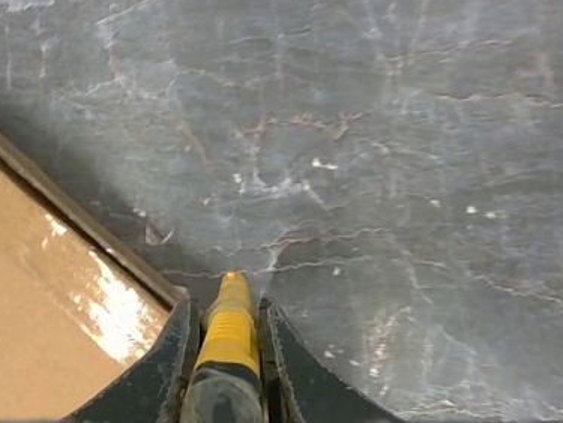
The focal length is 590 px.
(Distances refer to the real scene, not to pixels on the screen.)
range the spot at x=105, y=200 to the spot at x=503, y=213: 15.5 cm
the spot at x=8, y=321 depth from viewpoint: 20.3 cm
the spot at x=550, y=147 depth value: 22.4 cm
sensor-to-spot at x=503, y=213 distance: 22.5 cm
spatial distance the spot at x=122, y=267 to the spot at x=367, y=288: 9.3 cm
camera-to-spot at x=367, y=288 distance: 22.9 cm
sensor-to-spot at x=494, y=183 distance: 22.6 cm
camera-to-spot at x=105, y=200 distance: 23.6 cm
